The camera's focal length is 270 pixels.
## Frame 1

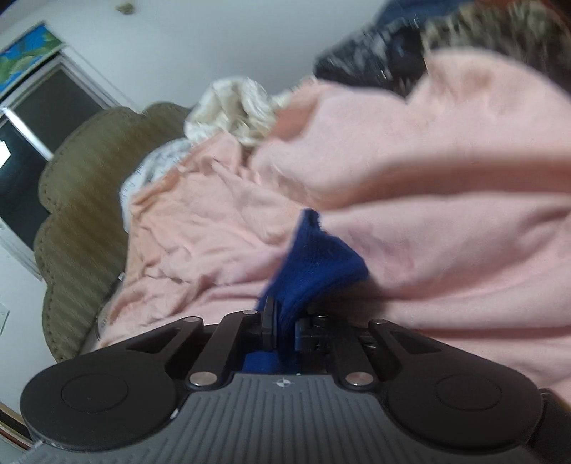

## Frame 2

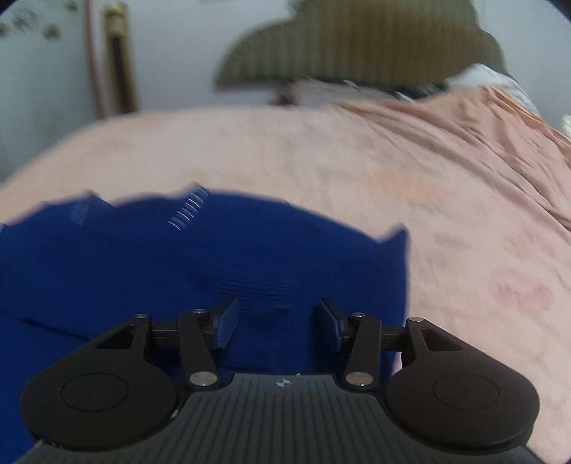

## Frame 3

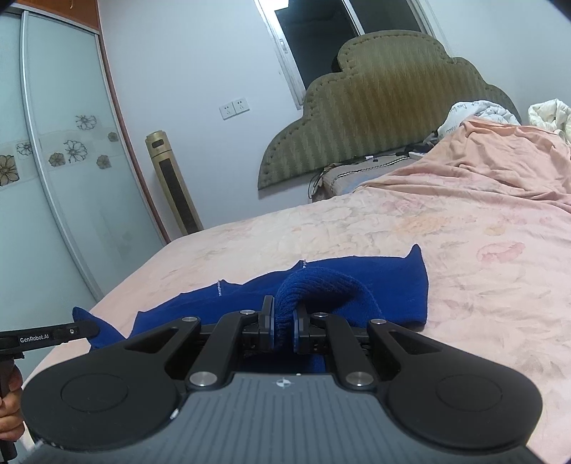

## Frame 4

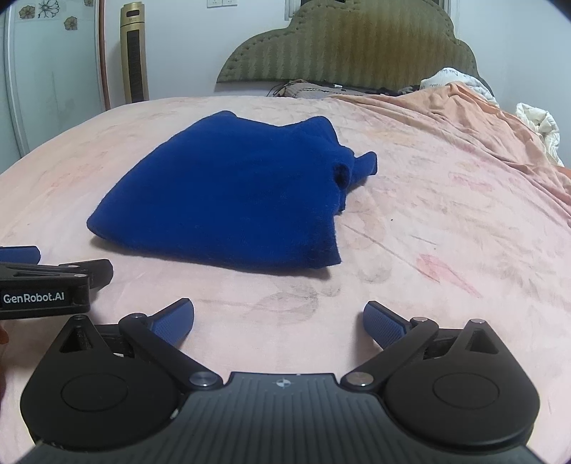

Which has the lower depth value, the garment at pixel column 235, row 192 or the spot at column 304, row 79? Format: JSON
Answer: {"answer": "garment at pixel column 235, row 192"}
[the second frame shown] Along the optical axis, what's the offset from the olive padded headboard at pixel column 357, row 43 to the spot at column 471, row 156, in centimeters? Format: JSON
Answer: {"answer_cm": -73}
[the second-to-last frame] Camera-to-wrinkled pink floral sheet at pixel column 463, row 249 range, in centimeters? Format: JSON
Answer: {"answer_cm": 34}
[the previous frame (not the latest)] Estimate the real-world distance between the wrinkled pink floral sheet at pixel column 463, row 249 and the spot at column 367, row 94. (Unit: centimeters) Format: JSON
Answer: {"answer_cm": 142}
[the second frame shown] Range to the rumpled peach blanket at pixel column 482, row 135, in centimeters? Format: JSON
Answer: {"answer_cm": 41}
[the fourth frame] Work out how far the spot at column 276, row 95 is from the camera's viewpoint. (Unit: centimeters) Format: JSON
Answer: {"answer_cm": 135}
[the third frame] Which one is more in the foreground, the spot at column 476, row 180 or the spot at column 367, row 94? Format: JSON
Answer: {"answer": "spot at column 476, row 180"}
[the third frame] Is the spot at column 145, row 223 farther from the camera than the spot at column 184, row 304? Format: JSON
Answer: {"answer": true}
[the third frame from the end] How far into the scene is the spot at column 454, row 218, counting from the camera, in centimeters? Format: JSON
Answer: {"answer_cm": 24}
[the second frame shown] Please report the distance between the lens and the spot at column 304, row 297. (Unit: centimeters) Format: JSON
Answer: {"answer_cm": 17}
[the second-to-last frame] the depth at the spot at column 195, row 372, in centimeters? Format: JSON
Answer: {"answer_cm": 6}
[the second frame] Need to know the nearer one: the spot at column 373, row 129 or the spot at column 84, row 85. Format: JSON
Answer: {"answer": "spot at column 373, row 129"}
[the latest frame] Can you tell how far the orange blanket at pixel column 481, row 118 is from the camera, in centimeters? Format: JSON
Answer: {"answer_cm": 57}
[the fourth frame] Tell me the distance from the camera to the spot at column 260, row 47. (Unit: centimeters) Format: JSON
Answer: {"answer_cm": 123}
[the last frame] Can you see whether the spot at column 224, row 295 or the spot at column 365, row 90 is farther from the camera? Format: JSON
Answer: {"answer": "spot at column 365, row 90"}
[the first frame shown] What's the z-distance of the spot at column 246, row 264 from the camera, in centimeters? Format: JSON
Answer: {"answer_cm": 21}
